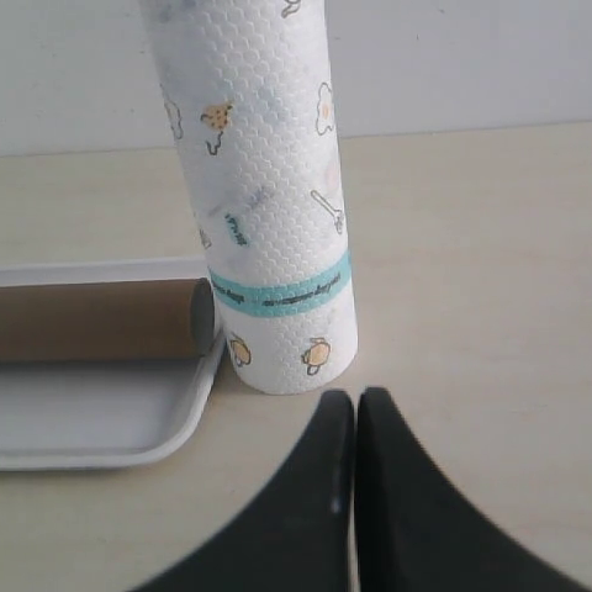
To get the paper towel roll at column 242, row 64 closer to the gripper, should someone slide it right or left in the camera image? right
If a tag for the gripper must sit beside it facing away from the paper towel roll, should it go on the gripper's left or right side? right
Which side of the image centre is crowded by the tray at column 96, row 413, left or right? left
